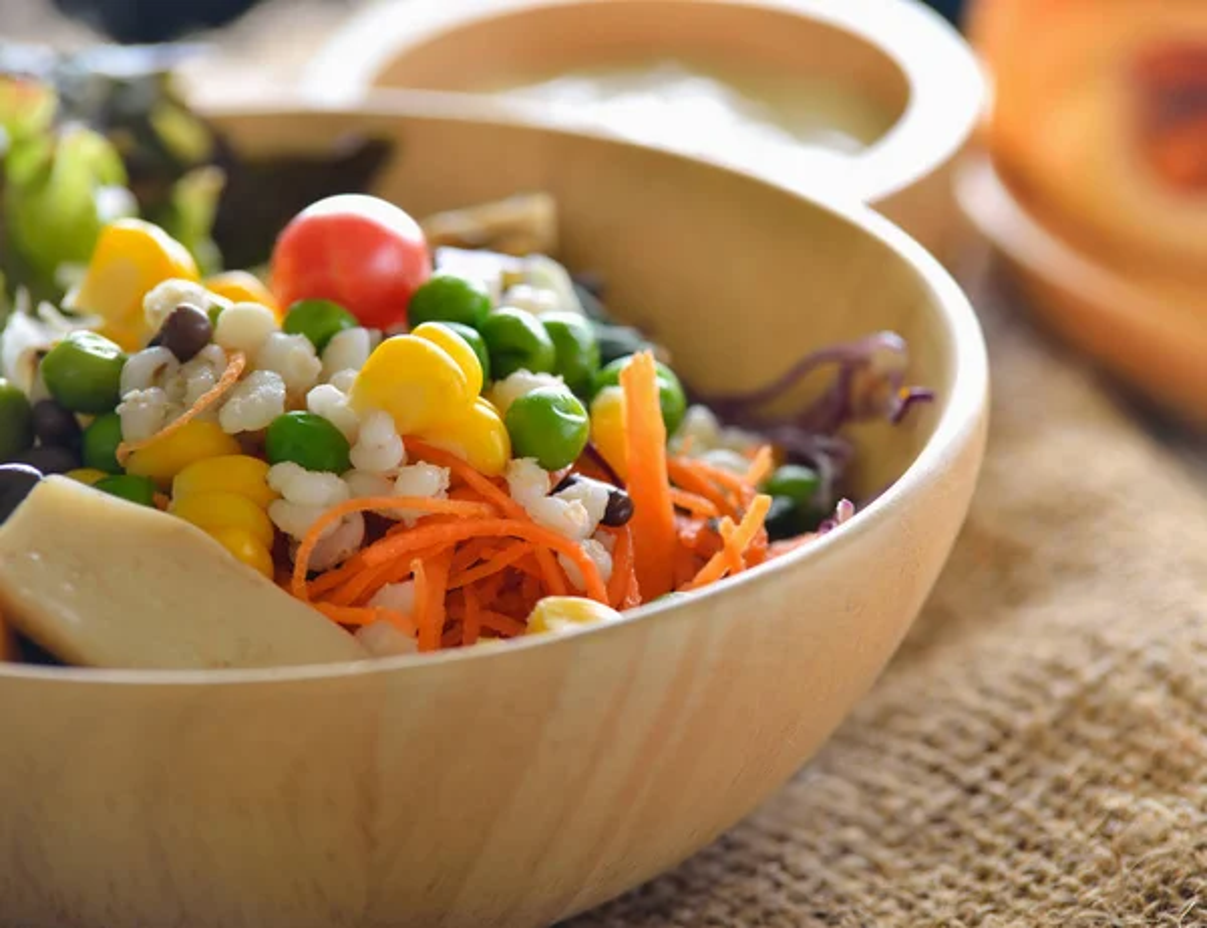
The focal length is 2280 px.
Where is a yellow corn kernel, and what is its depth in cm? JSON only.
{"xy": [129, 276], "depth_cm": 27.4}
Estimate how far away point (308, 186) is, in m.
0.339
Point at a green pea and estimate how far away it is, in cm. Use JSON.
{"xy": [664, 391], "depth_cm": 27.6}
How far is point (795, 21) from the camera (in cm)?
41.1
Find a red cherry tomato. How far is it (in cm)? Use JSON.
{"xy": [353, 258], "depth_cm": 27.8}
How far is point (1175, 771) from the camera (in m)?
0.277
